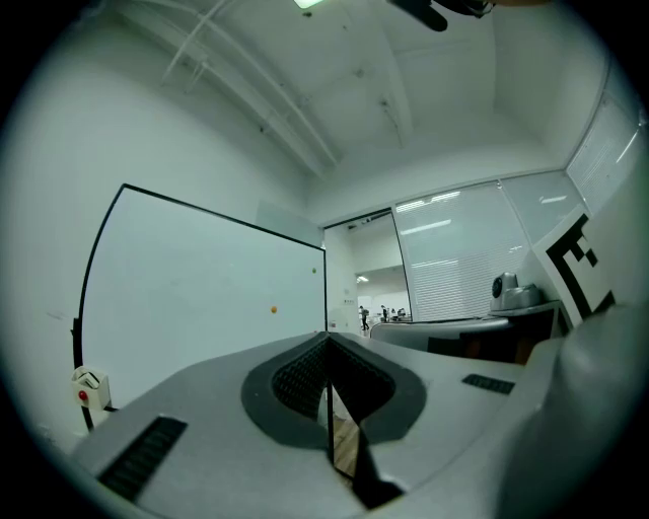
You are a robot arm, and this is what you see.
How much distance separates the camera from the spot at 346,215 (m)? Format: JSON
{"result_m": 1.934}
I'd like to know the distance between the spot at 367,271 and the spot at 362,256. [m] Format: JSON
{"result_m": 0.382}
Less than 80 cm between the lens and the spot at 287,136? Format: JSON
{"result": false}
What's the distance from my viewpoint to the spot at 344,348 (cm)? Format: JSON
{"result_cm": 8.2}
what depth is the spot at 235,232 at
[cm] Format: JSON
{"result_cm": 68.4}
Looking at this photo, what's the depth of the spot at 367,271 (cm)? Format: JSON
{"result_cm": 355.6}
